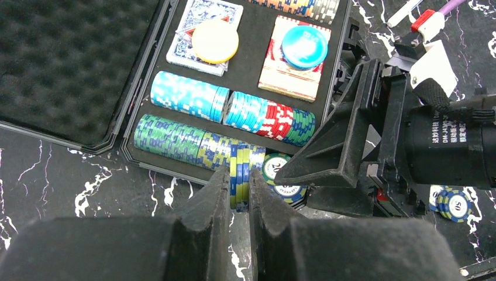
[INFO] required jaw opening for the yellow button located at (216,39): 4.9 cm
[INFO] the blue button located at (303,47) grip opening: 5.0 cm
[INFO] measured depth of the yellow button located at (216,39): 26.9 cm
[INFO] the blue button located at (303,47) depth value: 27.0 cm
